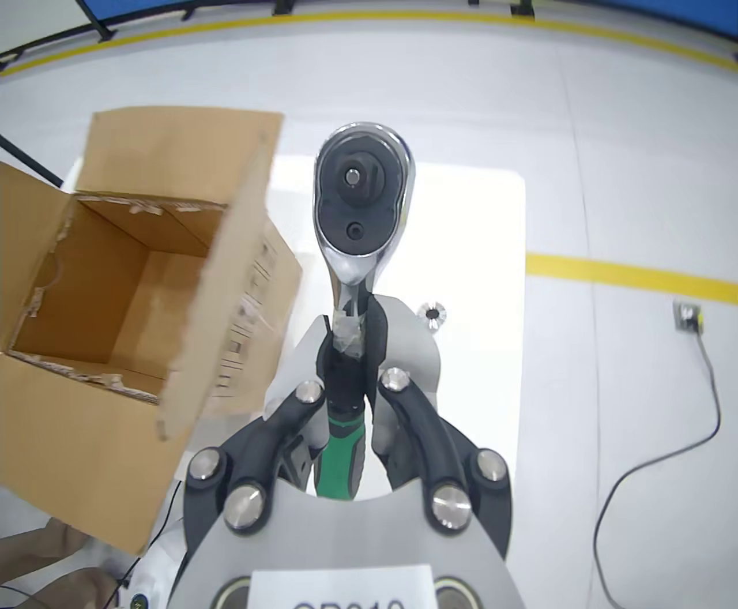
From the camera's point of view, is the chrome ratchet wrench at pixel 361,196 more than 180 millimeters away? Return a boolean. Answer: false
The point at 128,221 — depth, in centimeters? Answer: 41.7 centimeters from the camera.
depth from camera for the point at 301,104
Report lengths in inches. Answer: Its depth is about 56.1 inches.
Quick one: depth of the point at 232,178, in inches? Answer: Maybe 12.9 inches.
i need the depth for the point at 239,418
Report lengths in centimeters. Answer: Depth: 40.4 centimeters.
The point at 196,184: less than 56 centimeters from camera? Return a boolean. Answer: true
